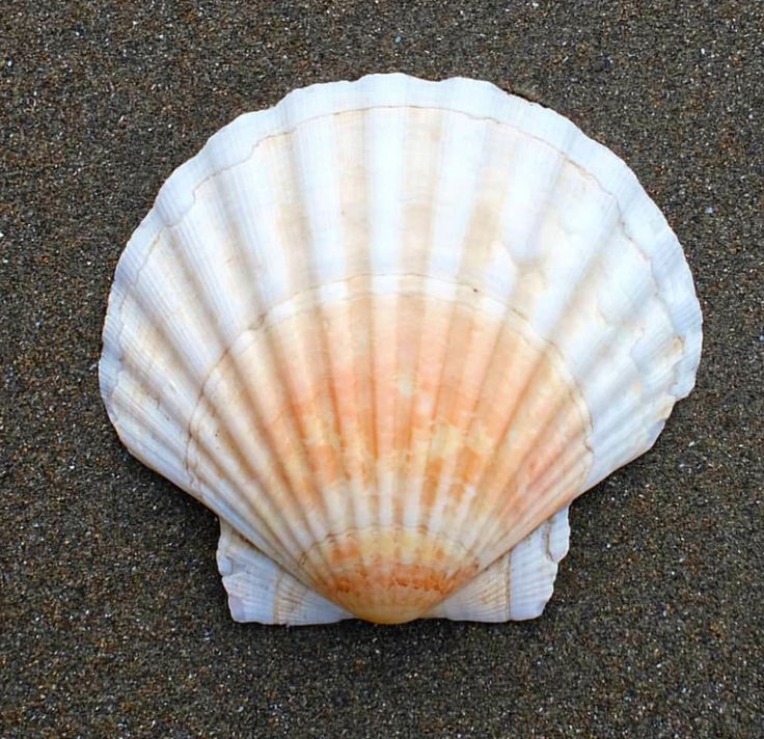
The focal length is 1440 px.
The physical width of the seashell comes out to 116 mm.
